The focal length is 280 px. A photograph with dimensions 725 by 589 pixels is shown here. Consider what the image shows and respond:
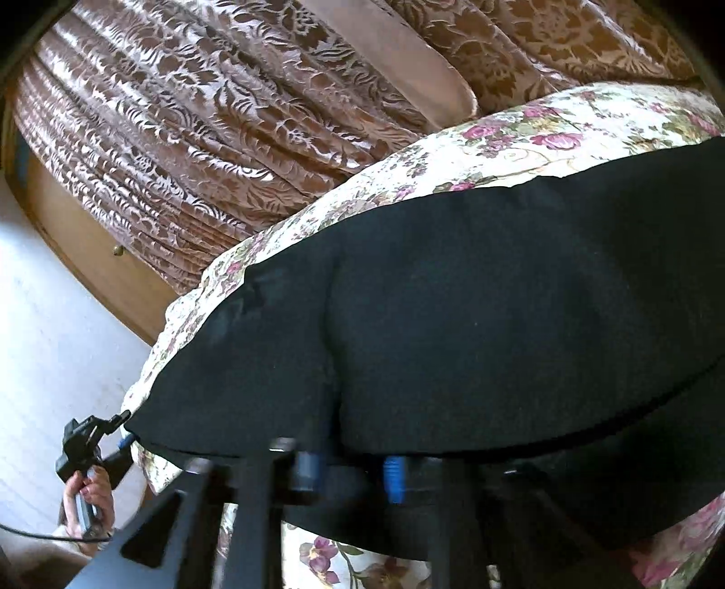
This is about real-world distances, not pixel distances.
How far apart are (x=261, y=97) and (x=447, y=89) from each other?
0.346 meters

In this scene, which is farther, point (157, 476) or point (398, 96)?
point (398, 96)

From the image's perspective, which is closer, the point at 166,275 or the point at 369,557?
the point at 369,557

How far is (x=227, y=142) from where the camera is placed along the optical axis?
1.557 ft

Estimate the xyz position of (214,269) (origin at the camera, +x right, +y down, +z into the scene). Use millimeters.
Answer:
(-424, -139, 743)

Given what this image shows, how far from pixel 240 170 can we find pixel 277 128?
0.135 metres

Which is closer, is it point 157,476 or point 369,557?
point 369,557

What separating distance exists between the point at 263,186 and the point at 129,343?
1.588m

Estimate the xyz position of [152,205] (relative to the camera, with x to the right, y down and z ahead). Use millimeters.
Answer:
(-590, -323, 599)

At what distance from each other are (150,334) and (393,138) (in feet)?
5.943

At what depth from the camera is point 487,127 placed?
0.294 m

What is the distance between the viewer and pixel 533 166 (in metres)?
0.195

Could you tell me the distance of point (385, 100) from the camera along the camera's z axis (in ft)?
1.374

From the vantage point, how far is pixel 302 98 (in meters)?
0.412

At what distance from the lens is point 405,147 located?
456 mm

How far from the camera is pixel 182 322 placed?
70.2 cm

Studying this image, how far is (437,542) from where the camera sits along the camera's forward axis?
44mm
